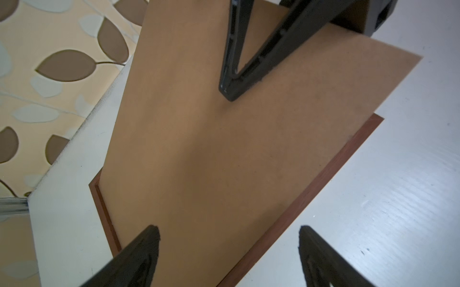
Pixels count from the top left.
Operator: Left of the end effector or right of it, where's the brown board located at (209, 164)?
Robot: left
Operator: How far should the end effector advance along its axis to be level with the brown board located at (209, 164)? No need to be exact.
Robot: roughly 6 cm
